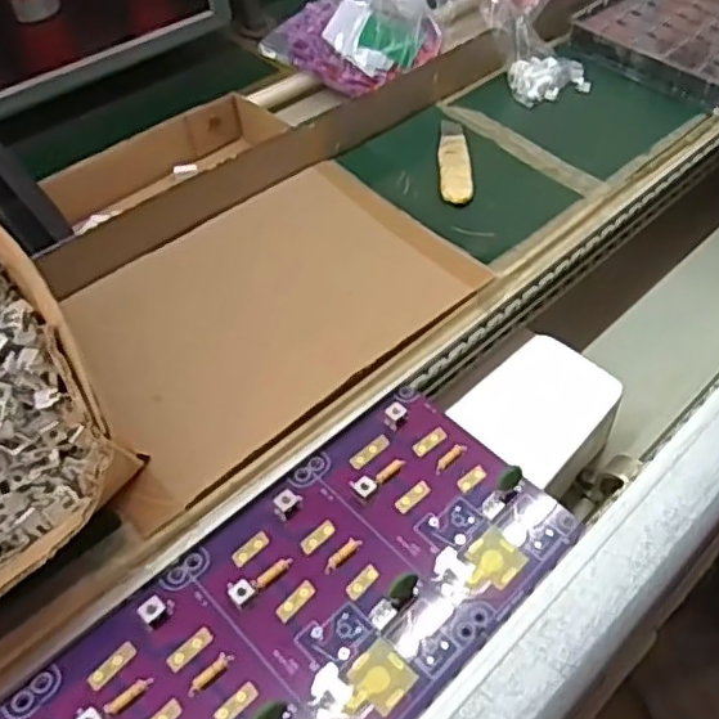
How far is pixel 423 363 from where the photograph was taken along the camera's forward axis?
19.71 inches

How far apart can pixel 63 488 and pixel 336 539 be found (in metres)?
0.140

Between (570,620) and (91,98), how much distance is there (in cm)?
211.5

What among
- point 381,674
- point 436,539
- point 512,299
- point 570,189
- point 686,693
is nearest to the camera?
point 381,674

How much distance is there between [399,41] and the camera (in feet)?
2.766

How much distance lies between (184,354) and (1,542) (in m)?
0.154

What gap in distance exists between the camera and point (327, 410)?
0.472m

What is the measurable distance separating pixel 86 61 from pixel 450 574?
78.26 inches

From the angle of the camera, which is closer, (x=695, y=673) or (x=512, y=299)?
(x=512, y=299)

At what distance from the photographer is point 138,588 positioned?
421 millimetres

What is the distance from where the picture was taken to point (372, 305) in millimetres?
539

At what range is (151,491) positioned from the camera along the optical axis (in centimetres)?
44.8

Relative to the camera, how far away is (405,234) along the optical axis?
1.852ft

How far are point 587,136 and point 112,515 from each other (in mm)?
479

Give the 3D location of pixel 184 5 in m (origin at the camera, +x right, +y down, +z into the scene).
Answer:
(-0.462, -0.960, 2.110)

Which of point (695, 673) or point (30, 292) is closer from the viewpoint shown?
point (30, 292)

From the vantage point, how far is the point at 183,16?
212.6 centimetres

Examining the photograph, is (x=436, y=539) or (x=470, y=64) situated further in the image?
(x=470, y=64)

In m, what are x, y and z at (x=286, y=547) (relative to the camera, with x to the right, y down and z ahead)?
(-0.037, 0.101, 0.430)

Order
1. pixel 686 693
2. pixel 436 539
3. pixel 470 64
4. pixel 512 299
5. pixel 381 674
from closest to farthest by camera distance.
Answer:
1. pixel 381 674
2. pixel 436 539
3. pixel 512 299
4. pixel 470 64
5. pixel 686 693

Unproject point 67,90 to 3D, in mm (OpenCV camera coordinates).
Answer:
(-745, -704, 2084)

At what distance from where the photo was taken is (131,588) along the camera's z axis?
42.1 centimetres

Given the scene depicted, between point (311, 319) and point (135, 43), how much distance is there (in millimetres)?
1835
